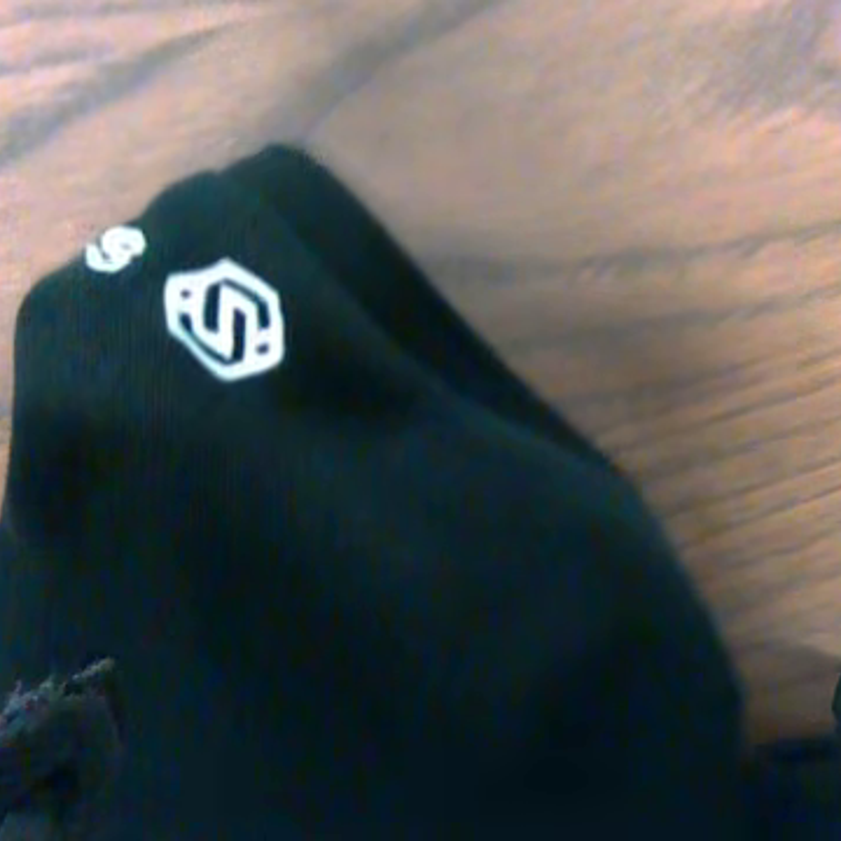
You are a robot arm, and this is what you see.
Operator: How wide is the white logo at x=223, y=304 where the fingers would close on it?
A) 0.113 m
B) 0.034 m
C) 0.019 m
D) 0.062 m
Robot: C
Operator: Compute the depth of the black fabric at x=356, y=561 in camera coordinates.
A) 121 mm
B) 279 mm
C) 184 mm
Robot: A
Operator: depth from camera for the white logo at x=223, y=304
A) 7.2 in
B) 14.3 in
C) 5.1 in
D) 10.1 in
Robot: C
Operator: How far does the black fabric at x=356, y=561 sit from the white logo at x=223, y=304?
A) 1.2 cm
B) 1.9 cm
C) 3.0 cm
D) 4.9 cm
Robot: D
